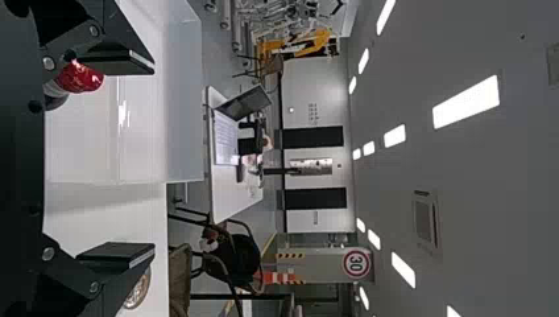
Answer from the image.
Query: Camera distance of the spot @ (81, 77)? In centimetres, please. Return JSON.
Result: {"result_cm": 21}
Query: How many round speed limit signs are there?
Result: There is one round speed limit sign.
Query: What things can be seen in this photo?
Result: Gripper, white tabletop, laptop, desk, chairs, round sign, ceiling lights
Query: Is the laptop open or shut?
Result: Open
